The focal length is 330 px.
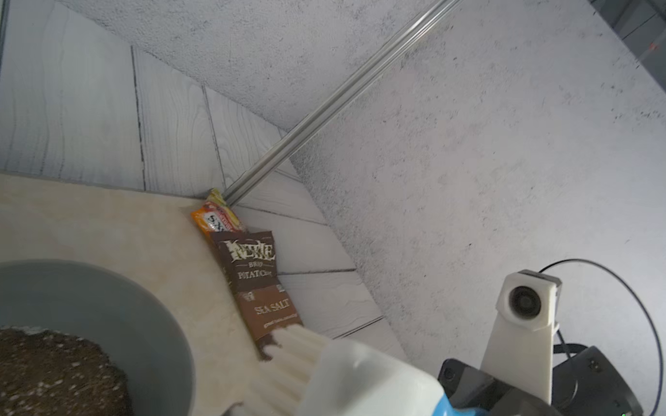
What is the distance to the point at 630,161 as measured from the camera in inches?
23.59

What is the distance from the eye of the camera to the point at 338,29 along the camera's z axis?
67.6 centimetres

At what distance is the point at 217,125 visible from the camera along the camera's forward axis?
70.1 cm

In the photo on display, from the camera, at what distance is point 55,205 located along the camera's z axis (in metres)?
0.50

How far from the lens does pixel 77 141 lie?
0.53 m

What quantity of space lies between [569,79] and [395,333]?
2.234ft

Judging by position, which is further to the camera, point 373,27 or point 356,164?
point 356,164

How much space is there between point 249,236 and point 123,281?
1.261 ft

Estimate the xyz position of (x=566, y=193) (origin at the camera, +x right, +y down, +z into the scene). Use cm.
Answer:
(51.2, -3.0, 64.7)

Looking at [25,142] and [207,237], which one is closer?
[25,142]

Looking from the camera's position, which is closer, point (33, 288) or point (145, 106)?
point (33, 288)

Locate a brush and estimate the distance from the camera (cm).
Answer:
[357, 411], 8.2 cm

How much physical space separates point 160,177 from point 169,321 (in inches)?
15.27

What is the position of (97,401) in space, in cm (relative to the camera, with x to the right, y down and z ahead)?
(-21.5, 16.8, 32.6)

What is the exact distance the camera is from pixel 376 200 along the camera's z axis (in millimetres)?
827

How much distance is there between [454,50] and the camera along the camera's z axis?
2.469ft

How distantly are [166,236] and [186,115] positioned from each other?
20.6 centimetres

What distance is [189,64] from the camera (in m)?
0.58
